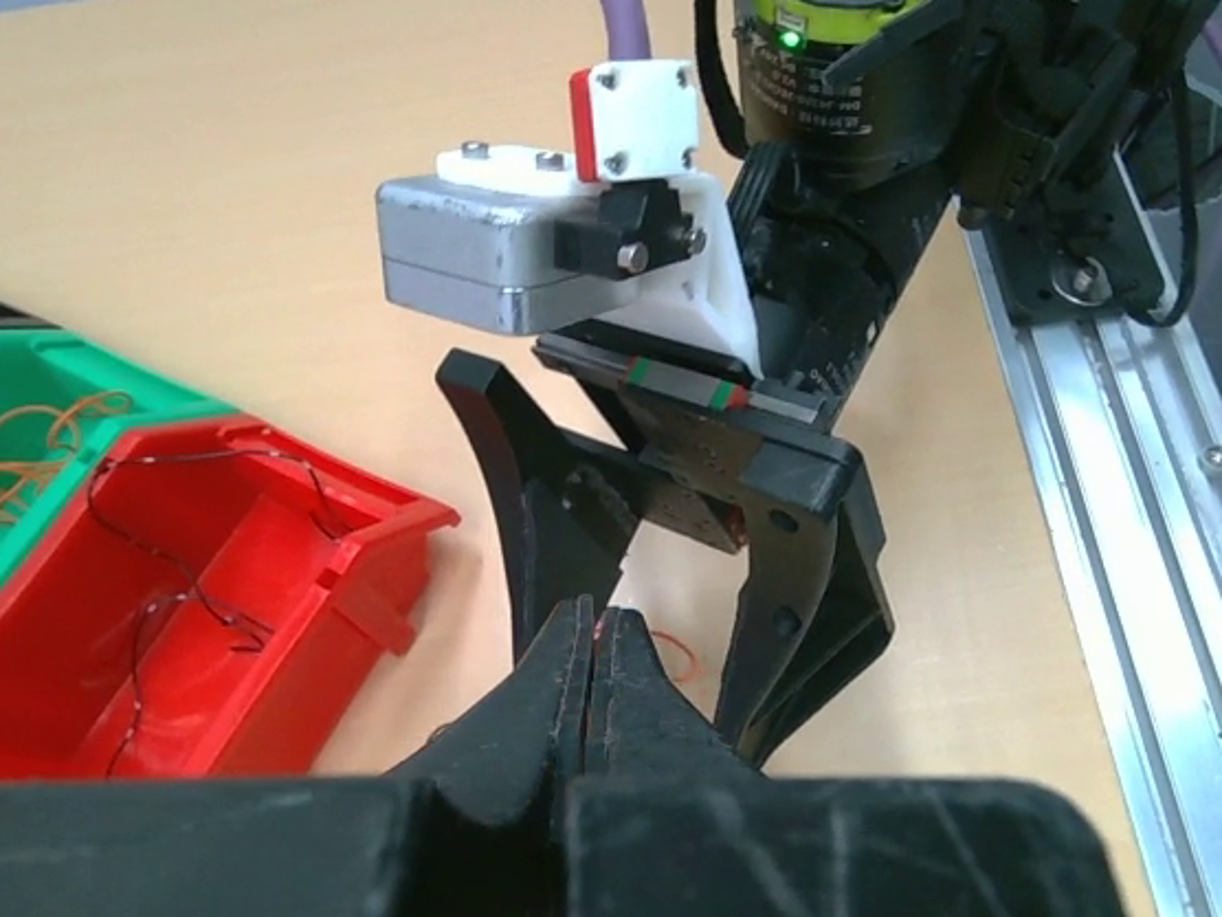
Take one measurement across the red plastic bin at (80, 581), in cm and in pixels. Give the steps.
Physical size ≈ 12.9 cm
Edges: (49, 534), (316, 751)
Apparent size = √((316 − 49)² + (751 − 534)²) = 344 px
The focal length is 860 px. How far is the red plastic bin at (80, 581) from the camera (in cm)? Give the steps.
Depth = focal length × physical size / apparent size = 860 × 12.9 / 344 = 32.2 cm
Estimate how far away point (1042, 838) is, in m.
0.033
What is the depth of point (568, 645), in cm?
11.8
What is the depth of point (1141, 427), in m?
0.370
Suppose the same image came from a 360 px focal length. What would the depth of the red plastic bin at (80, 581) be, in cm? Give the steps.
Depth = focal length × physical size / apparent size = 360 × 12.9 / 344 = 13.5 cm
